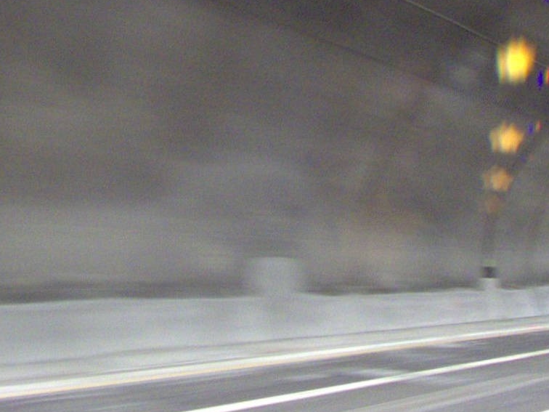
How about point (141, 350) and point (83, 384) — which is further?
point (141, 350)

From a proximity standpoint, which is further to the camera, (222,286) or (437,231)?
(437,231)

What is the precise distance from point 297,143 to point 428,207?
585 centimetres

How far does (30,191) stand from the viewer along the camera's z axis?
1033 cm

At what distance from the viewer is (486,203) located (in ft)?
71.1

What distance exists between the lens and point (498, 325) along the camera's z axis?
64.2 feet

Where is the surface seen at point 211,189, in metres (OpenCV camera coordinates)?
(-1.16, -0.30, 13.28)

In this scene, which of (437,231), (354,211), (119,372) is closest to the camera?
(119,372)

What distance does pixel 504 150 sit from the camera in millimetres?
20943

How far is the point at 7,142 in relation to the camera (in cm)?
993

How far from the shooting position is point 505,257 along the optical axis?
23191mm

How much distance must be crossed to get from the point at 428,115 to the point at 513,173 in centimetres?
587

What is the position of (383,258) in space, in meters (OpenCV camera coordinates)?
(2.52, 1.22, 17.87)

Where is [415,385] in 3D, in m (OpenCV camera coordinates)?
(1.83, 2.28, 9.83)

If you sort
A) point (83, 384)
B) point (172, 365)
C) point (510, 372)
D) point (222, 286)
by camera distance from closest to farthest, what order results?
point (83, 384), point (172, 365), point (510, 372), point (222, 286)

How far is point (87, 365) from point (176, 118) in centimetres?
433

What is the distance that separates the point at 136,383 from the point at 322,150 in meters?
7.54

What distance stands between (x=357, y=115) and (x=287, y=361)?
5.79 meters

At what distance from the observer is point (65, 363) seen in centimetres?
993

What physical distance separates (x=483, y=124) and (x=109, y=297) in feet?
38.0

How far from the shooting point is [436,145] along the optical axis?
60.3ft

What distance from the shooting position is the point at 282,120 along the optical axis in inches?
553

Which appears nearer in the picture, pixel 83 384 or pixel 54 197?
pixel 83 384
